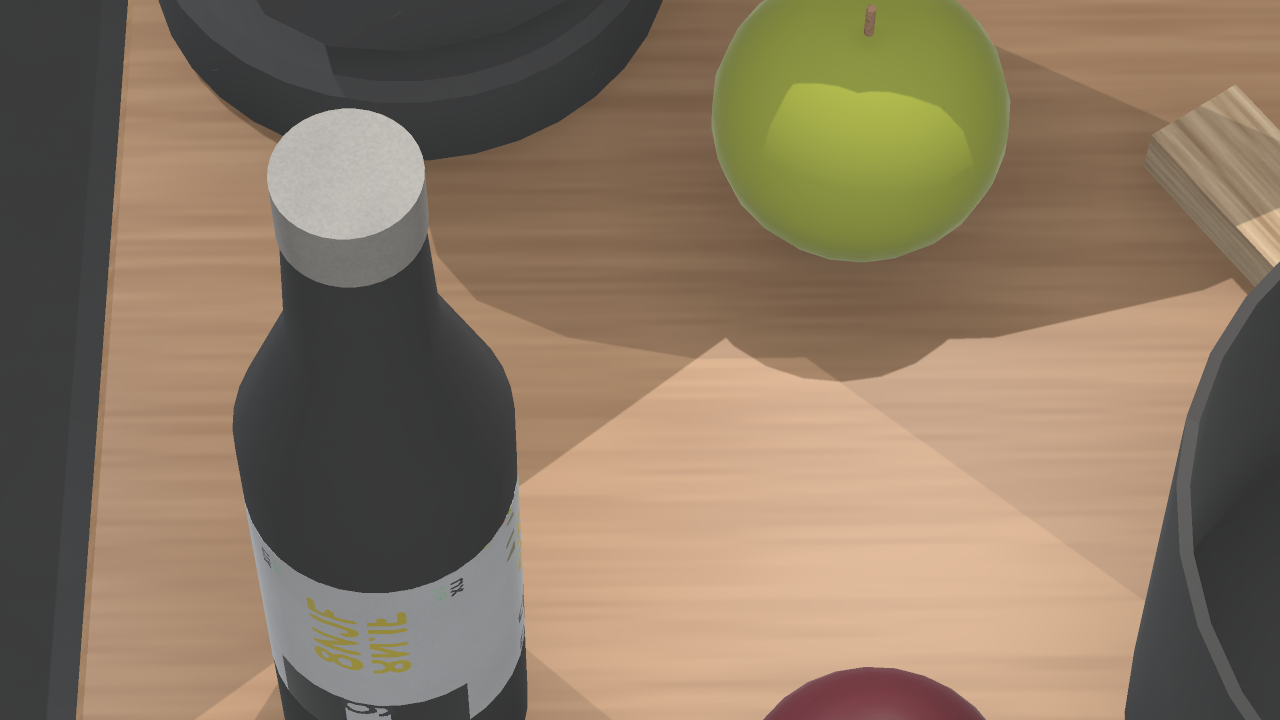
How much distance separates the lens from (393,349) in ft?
2.315

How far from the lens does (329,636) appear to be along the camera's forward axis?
2.569ft

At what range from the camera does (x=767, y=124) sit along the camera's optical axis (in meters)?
0.893

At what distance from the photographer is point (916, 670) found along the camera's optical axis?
879 mm

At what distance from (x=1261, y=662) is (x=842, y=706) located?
0.424 ft

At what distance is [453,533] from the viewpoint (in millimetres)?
749

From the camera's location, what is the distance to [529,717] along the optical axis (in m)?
0.872

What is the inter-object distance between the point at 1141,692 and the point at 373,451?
21.4 centimetres

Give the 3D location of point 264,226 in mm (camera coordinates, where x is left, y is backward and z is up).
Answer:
(100, -945, 35)

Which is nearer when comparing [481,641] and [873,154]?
[481,641]

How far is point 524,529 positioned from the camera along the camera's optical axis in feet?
2.949

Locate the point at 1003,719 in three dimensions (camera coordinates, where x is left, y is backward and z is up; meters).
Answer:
(-0.089, -0.873, -0.088)

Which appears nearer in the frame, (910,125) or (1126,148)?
(910,125)

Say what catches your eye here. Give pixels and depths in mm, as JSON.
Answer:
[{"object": "bottle", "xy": [378, 451], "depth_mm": 725}]

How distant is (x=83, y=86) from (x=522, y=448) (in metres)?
1.041

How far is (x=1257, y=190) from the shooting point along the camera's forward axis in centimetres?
93.5

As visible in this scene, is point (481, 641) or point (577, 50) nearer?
point (481, 641)

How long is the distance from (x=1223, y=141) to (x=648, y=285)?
0.516 ft
